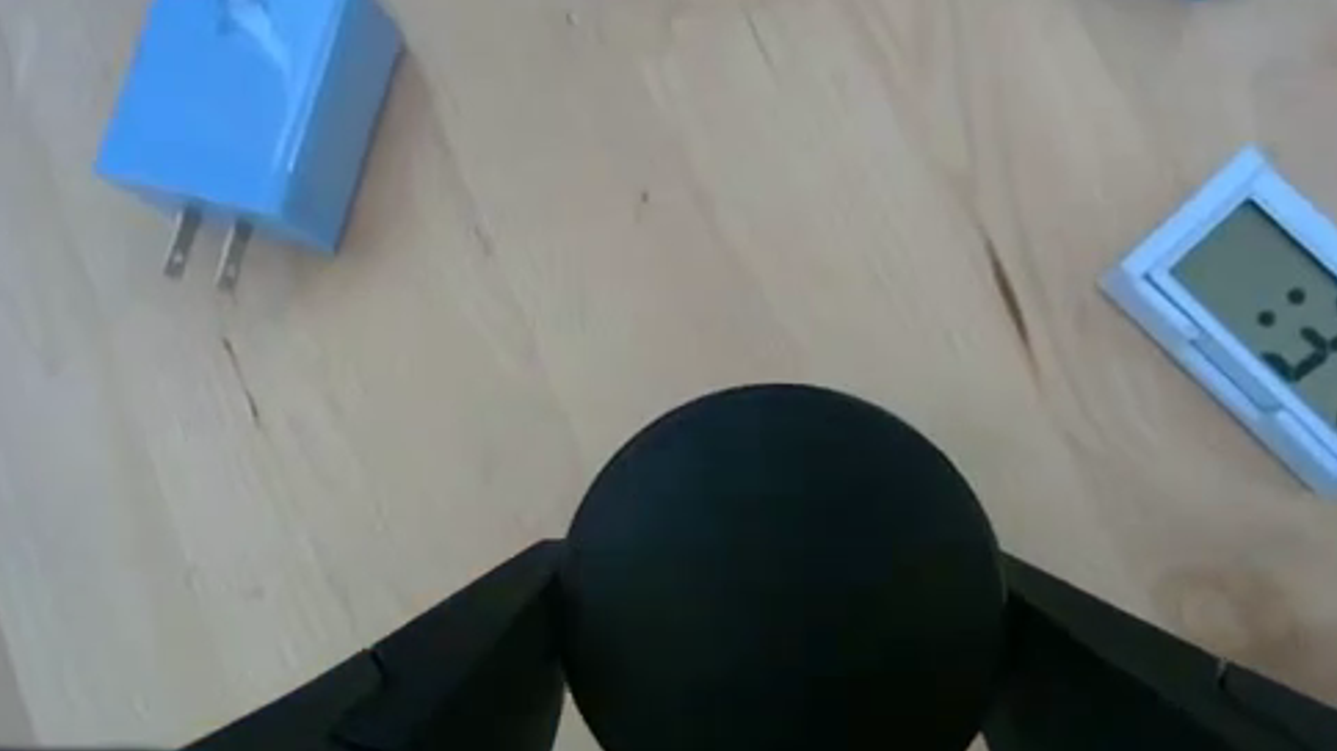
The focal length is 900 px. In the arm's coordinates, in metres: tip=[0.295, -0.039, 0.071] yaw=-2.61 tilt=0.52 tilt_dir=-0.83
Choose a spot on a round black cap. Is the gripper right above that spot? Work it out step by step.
Round black cap: pixel (785, 567)
Spot straight below the gripper: (762, 581)
Gap right in the image ≈ 0.003 m
Gap up in the image ≈ 0.002 m
Image right, in the arm's axes = (cos(yaw), sin(yaw)) = (cos(-2.61), sin(-2.61)) = (-0.862, -0.507)
Image up, in the arm's axes = (-sin(yaw), cos(yaw)) = (0.507, -0.862)
Move = gap right · image right + gap up · image up = 0.003 · (-0.862, -0.507) + 0.002 · (0.507, -0.862) = (-0.002, -0.003) m
Goal = tip + move = (0.295, -0.039) + (-0.002, -0.003) = (0.293, -0.042) m
Length of the move = √((-0.002)² + (-0.003)²) = 0.004 m
Lined up (within 0.02 m)? 0.004 < 0.02, so yes
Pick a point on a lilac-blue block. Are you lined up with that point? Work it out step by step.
Lilac-blue block: pixel (269, 45)
Spot straight below the gripper: (762, 581)
Gap right in the image ≈ -0.102 m
Gap up in the image ≈ 0.110 m
Image right, in the arm's axes = (cos(yaw), sin(yaw)) = (cos(-2.61), sin(-2.61)) = (-0.862, -0.507)
Image up, in the arm's axes = (-sin(yaw), cos(yaw)) = (0.507, -0.862)
Move = gap right · image right + gap up · image up = -0.102 · (-0.862, -0.507) + 0.110 · (0.507, -0.862) = (0.144, -0.043) m
Goal = tip + move = (0.295, -0.039) + (0.144, -0.043) = (0.439, -0.082) m
Length of the move = √(0.144² + (-0.043)²) = 0.150 m
Lined up (within 0.02 m)? 0.150 ≥ 0.02, so no
